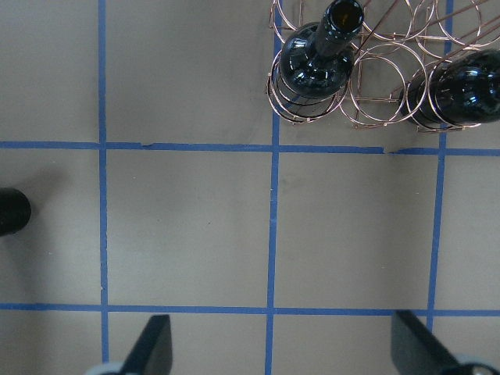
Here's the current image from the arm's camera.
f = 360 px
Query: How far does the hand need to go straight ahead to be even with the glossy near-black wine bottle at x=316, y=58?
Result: 17.3 centimeters
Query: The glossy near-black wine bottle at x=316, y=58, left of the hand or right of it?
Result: right
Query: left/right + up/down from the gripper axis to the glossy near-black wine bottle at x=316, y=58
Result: 4.5 centimeters to the right and 15.7 centimeters up
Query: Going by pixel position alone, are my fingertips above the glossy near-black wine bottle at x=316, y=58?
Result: no
